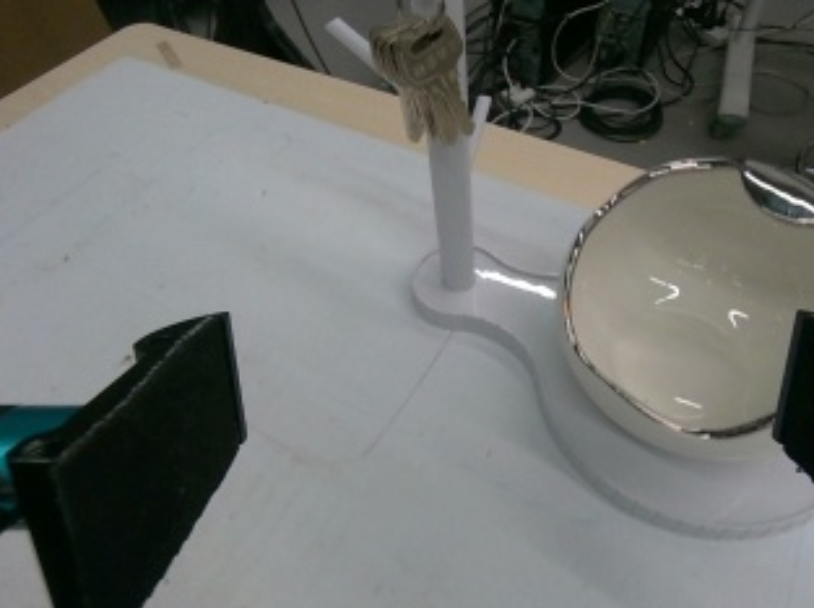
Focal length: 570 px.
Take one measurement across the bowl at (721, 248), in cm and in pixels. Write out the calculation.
Real span ≈ 12.7 cm
Opposite edges: (611, 419), (812, 184)
Span in the image = √((812 - 611)² + (419 - 184)²) = 309 px
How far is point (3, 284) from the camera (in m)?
0.389
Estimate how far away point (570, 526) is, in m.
0.272
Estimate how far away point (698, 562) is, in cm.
26.0
